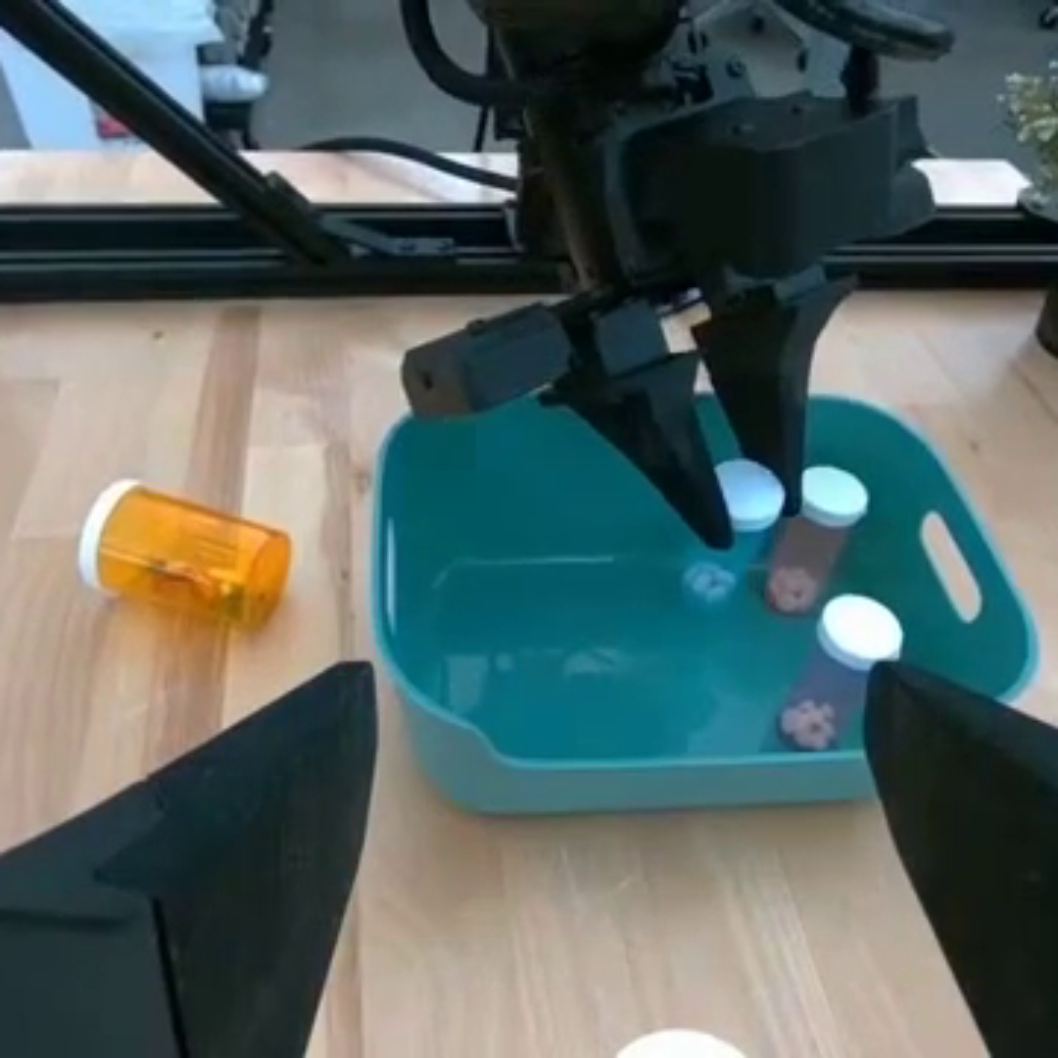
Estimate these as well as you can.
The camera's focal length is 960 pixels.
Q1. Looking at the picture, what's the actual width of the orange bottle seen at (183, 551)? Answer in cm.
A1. 4 cm.

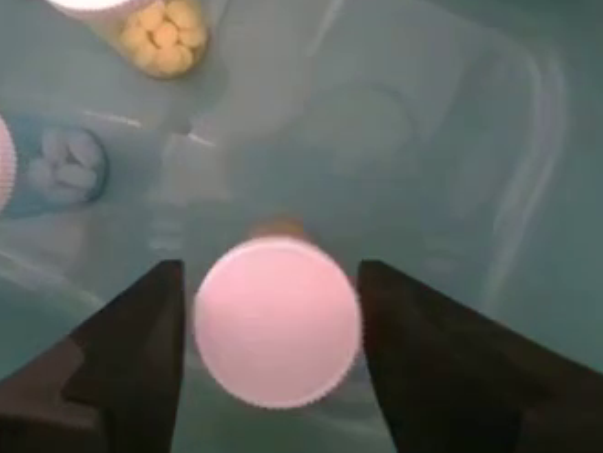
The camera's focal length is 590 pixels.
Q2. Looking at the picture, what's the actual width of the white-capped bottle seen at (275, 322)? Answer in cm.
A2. 3 cm.

